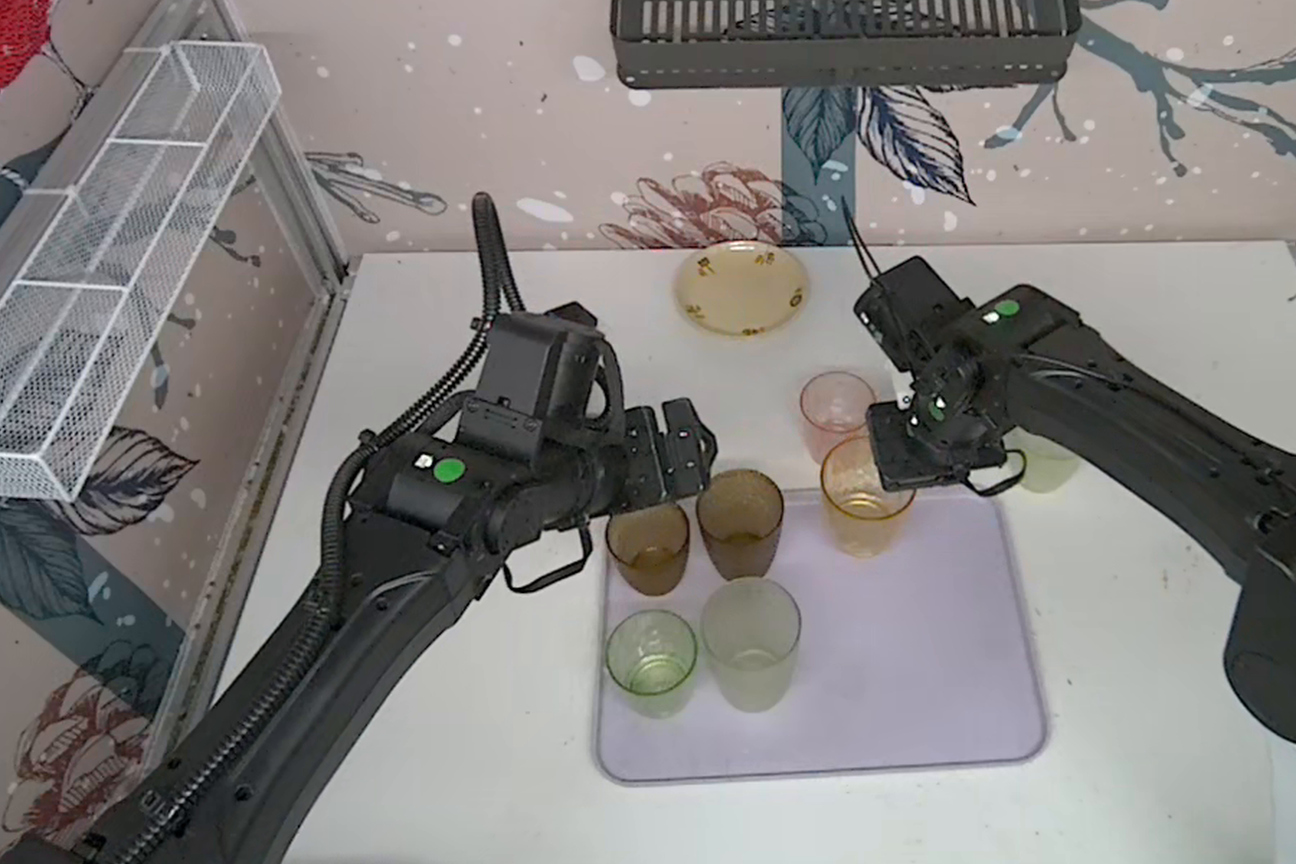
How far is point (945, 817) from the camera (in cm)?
84.5
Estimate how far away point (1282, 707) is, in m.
0.534
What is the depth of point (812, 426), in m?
0.986
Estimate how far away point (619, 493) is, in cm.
69.0
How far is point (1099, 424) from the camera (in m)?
0.592
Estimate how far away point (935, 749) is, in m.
0.859
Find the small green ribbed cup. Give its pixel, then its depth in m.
(651, 655), 0.905 m
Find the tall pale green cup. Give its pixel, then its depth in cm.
(752, 645), 90.7 cm
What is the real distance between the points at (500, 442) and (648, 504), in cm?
13.4
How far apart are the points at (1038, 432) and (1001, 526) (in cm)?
38.0
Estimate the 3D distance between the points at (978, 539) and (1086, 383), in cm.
41.3
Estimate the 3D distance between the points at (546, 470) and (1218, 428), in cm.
37.9
